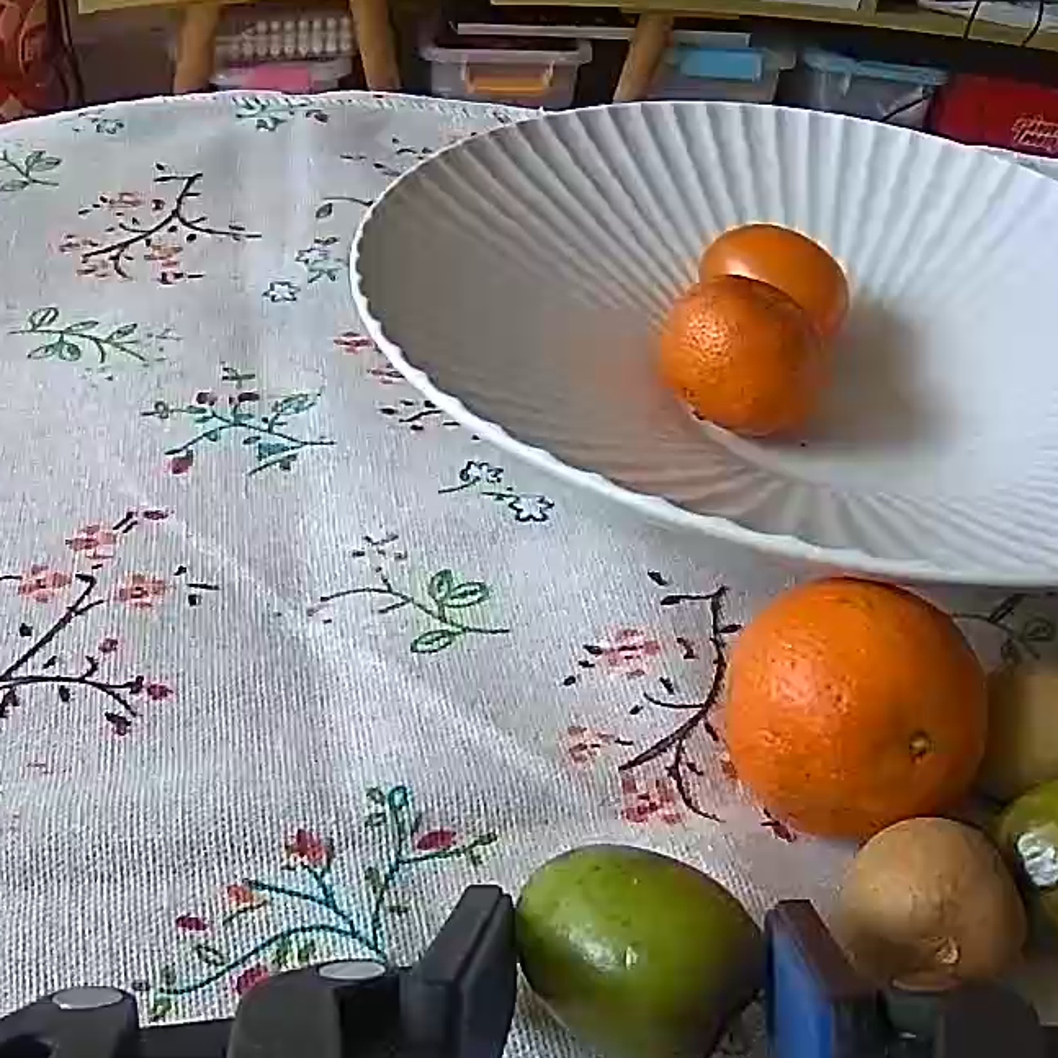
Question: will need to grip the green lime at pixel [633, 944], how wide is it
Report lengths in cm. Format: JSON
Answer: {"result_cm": 3.0}

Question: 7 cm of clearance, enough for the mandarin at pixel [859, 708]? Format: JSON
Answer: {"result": true}

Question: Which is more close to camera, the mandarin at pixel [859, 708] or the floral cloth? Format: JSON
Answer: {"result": "mandarin"}

